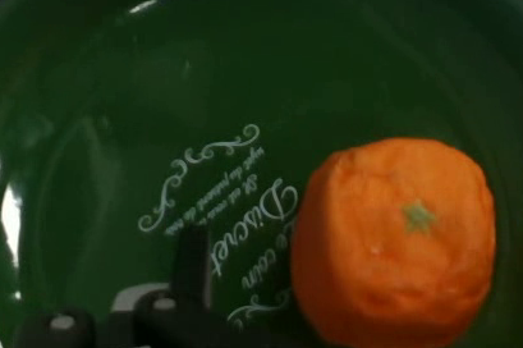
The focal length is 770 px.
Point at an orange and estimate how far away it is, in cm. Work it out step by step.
Location: (394, 245)
Edge pixels: (291, 245), (494, 253)
Apparent size = √((494 − 291)² + (253 − 245)²) = 203 px
True size ≈ 5.9 cm
Distance from the camera = focal length × true size ÷ apparent size = 770 × 5.9 ÷ 203 = 22.4 cm
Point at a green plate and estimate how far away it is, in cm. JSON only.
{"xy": [97, 58], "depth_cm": 27.4}
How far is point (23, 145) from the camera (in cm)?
26.1
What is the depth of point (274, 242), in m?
0.251
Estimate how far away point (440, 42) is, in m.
0.270
